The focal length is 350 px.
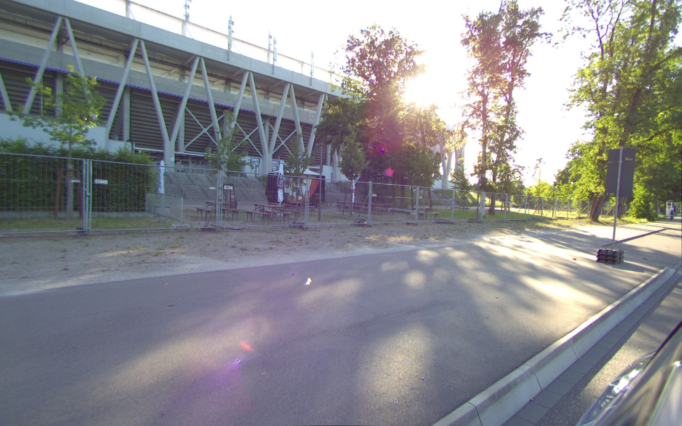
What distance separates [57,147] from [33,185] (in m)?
2.24

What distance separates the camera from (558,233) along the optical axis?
16754 millimetres

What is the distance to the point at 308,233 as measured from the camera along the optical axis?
40.0 feet

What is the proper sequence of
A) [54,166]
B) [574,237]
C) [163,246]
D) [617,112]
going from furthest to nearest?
1. [617,112]
2. [574,237]
3. [54,166]
4. [163,246]

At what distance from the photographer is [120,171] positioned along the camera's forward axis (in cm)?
1491

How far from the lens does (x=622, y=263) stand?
29.3 feet

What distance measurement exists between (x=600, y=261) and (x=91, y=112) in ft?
52.2

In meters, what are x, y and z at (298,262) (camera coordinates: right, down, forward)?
(-0.77, 1.05, 7.20)

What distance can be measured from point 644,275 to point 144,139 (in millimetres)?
72166

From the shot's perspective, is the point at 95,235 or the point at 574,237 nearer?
the point at 95,235

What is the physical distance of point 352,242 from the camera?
1043 cm

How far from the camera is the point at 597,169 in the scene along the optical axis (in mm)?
32263

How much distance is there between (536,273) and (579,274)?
878 millimetres

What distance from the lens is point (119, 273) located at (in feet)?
18.4

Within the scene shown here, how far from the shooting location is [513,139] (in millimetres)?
34144

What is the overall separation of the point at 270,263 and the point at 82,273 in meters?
3.01

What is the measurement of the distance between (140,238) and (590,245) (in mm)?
14878

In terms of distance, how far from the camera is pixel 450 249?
10087 mm

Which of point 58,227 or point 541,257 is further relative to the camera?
point 58,227

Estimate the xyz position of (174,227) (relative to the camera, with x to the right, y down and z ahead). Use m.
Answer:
(-5.41, 0.60, 11.82)

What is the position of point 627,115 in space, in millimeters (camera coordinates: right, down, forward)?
(23472, -7290, 28486)

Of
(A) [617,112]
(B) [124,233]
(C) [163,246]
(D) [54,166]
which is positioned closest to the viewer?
(C) [163,246]
